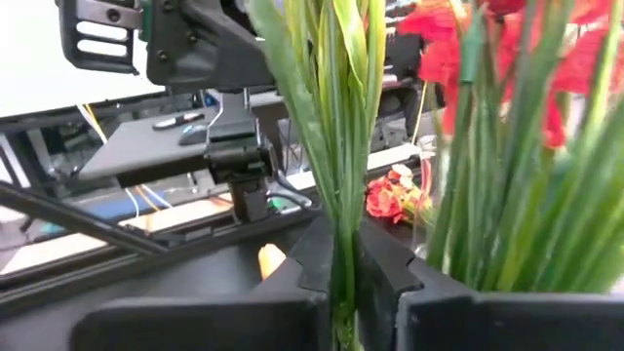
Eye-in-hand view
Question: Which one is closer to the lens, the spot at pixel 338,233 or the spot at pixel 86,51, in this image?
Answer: The spot at pixel 338,233 is closest.

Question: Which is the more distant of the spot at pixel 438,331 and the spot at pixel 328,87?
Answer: The spot at pixel 328,87, it's more distant.

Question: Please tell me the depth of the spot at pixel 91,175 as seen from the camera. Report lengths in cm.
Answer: Around 64.6 centimeters.

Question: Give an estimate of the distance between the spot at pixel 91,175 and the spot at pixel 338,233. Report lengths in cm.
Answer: I get 73.2 centimeters.

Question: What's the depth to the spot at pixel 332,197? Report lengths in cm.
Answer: Somewhere near 9.3 centimeters.

